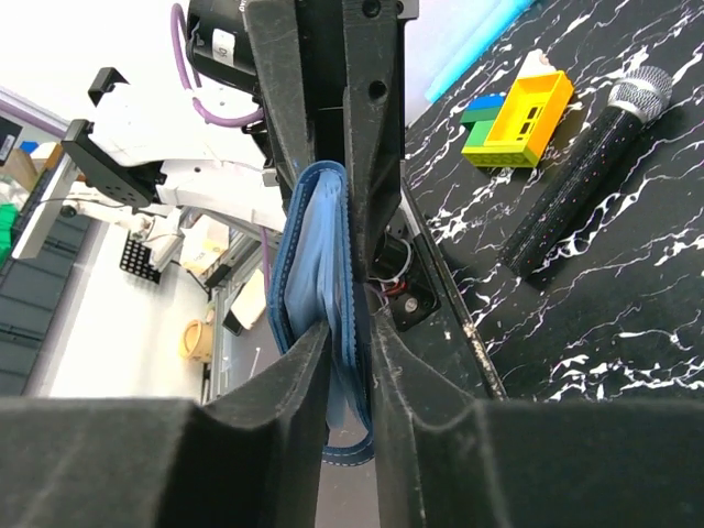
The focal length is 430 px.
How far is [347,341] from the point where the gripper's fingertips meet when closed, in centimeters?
2.0

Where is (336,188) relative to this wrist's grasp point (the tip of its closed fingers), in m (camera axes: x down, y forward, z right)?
(-0.048, 0.003, -0.004)

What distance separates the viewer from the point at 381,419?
0.092 meters

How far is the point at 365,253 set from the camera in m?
0.172

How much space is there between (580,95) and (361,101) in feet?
1.411

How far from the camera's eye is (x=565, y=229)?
17.49 inches

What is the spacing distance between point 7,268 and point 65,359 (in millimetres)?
568

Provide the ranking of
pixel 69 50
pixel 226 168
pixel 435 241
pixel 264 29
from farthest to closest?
pixel 69 50
pixel 435 241
pixel 226 168
pixel 264 29

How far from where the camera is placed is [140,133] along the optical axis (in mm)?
391

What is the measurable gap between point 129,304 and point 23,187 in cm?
90.9

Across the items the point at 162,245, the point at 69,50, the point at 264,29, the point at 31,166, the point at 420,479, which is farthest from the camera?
the point at 31,166

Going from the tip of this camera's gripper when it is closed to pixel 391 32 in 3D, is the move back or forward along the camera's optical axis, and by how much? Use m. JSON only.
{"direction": "forward", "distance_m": 0.030}

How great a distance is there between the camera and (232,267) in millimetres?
1079

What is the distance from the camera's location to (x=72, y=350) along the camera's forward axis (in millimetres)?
2187

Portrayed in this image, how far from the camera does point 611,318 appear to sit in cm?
37.8

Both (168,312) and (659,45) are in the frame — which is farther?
(168,312)

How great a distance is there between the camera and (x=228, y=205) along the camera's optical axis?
0.496 metres

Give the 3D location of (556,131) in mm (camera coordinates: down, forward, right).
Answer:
(-160, 502, 239)

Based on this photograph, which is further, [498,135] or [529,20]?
[529,20]

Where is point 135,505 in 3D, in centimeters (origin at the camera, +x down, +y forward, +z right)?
(1.6, 2.9, -1.5)

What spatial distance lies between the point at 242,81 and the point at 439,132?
43.8 centimetres

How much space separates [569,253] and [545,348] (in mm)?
99

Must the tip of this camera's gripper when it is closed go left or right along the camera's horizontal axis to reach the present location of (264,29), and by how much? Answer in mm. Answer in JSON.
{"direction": "left", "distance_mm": 35}

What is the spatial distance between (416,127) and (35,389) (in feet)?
7.148

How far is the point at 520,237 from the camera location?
44.0cm

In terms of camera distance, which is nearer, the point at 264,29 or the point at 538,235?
the point at 264,29

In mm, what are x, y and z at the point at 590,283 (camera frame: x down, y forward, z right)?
(14, 405, 224)
